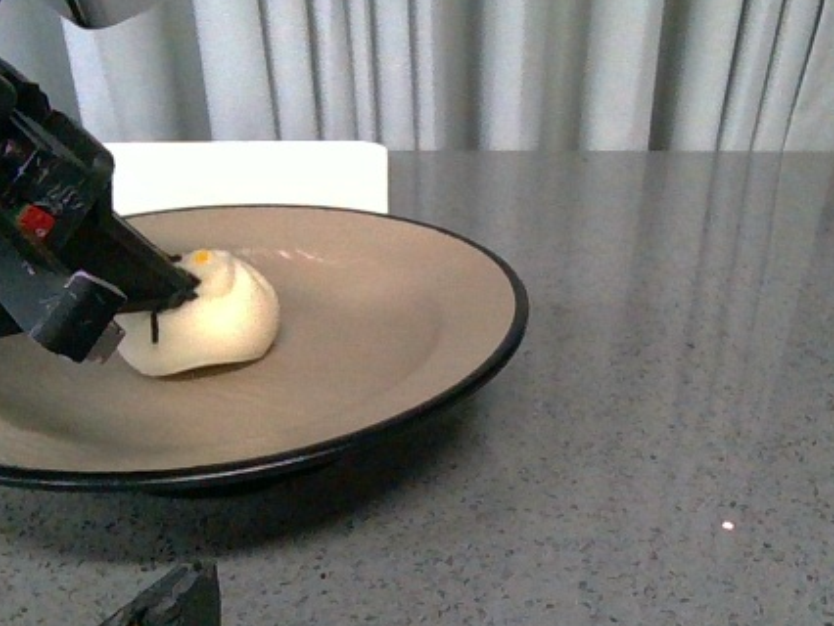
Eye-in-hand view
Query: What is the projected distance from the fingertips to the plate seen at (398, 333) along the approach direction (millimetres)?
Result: 203 mm along the approach axis.
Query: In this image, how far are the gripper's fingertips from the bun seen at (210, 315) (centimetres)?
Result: It's 19.3 cm.
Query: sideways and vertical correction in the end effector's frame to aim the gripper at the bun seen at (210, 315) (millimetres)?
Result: The alignment correction needed for the bun seen at (210, 315) in the gripper's own frame is 91 mm to the left and 34 mm down.
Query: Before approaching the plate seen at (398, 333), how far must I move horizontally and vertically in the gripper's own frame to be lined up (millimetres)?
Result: In the gripper frame, pointing the fingers straight at the plate seen at (398, 333) calls for a shift of 31 mm to the left and 57 mm down.
